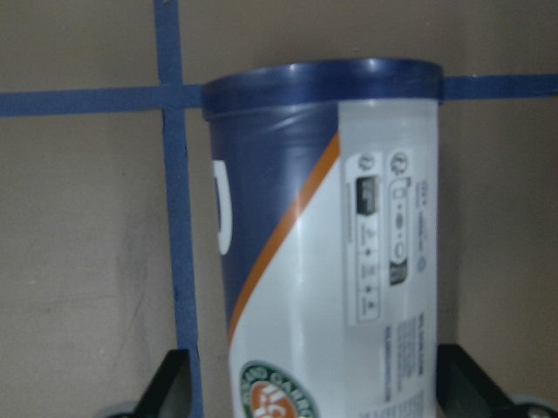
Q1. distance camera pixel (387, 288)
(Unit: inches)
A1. 4.3

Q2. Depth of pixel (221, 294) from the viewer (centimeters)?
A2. 18.7

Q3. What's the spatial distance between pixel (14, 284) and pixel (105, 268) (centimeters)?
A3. 4.2

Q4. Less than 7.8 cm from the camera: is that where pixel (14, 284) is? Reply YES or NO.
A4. NO

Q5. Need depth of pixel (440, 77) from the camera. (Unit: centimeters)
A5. 12.6

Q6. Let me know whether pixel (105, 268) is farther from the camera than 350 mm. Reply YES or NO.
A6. NO

